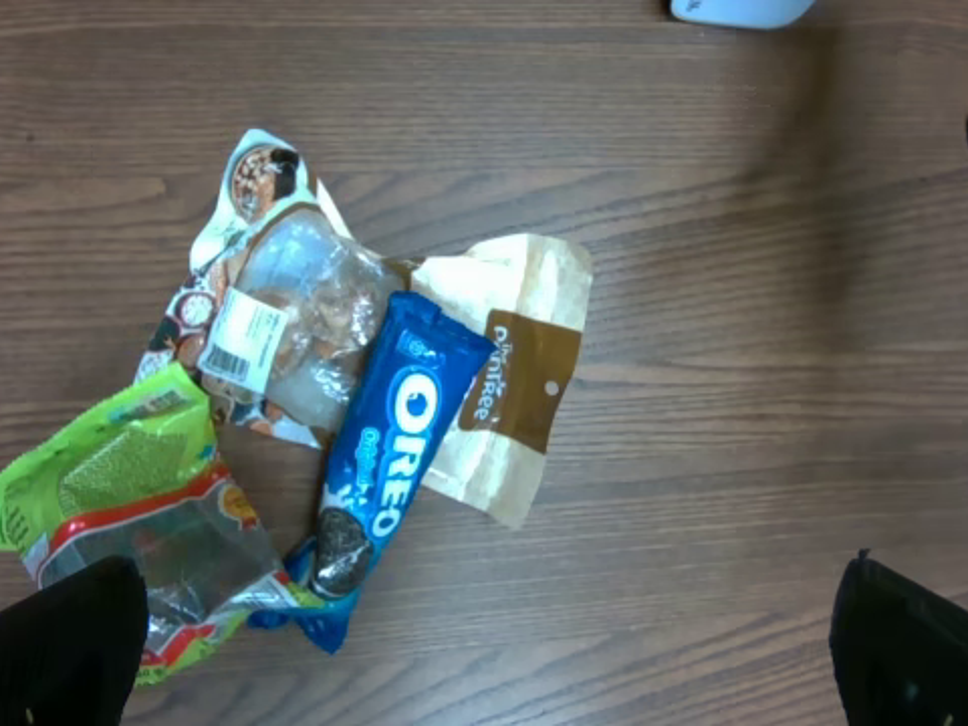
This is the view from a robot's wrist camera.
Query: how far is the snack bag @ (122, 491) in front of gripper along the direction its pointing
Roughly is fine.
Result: 18 centimeters forward.
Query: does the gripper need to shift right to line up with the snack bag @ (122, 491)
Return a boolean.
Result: false
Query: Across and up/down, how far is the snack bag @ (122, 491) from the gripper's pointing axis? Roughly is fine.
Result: 17 centimeters left, then 12 centimeters down.
